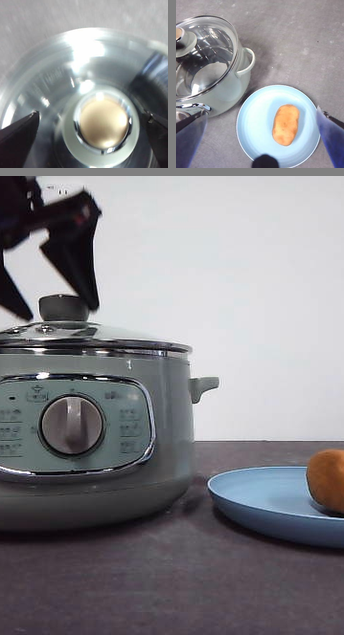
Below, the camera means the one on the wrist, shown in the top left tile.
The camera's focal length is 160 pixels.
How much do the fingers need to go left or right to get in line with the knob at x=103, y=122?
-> right: 1.0 cm
